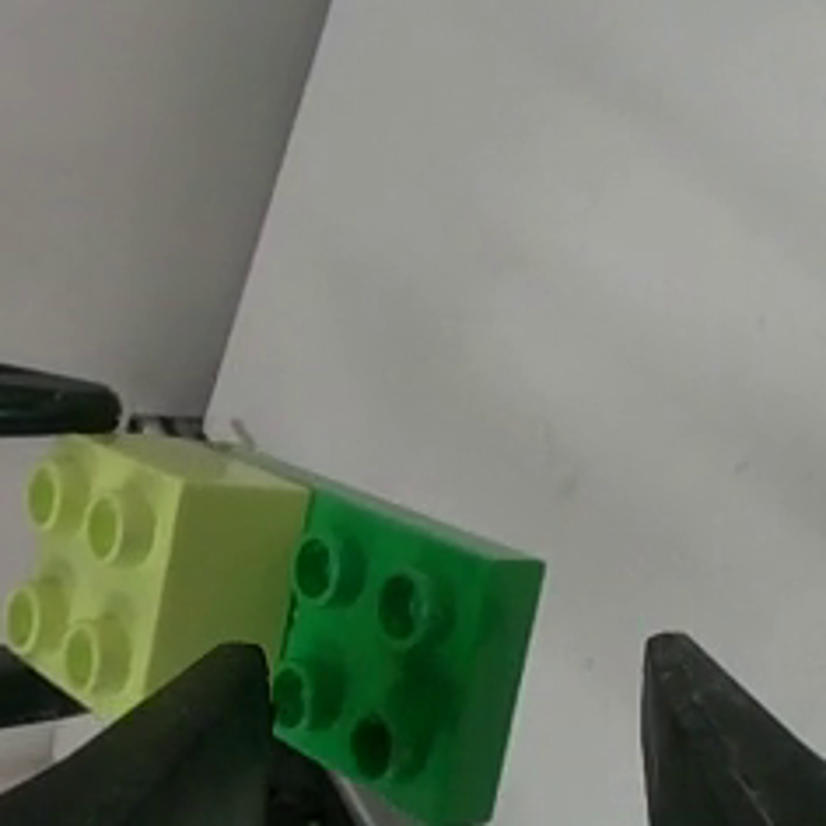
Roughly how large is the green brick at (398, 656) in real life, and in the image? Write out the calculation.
Real size ≈ 3.1 cm
Endpoints: (372, 786), (428, 518)
Size in pixels = √((428 - 372)² + (786 - 518)²) = 274 px
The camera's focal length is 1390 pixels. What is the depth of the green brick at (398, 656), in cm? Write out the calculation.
Depth = focal length · real size / size in pixels = 1390 · 3.1 / 274 = 15.7 cm
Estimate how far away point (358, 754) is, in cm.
15.9
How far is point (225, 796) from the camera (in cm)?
12.6
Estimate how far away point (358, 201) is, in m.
0.629
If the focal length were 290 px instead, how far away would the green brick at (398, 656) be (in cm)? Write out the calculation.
Depth = focal length · real size / size in pixels = 290 · 3.1 / 274 = 3.3 cm
